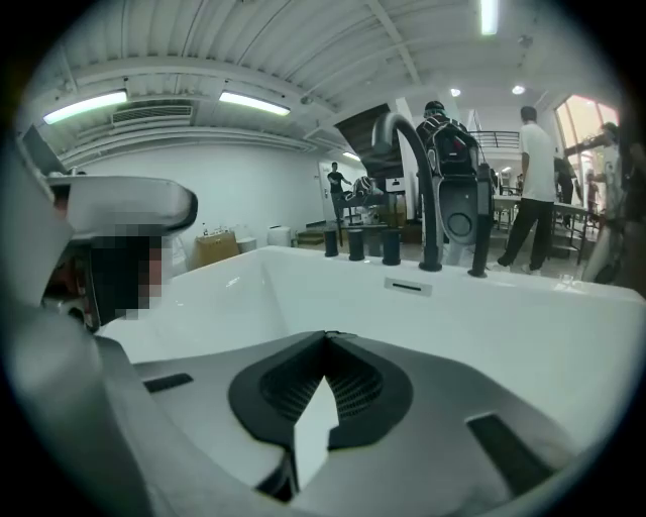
tall faucet position in the image = 430,218
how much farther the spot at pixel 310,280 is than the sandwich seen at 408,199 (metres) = Can't see any sandwich
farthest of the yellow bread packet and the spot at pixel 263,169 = Not in frame
the spot at pixel 189,237 camera range (metres) = 2.19
closer one (the spot at pixel 412,175, the spot at pixel 239,308) = spot at pixel 239,308
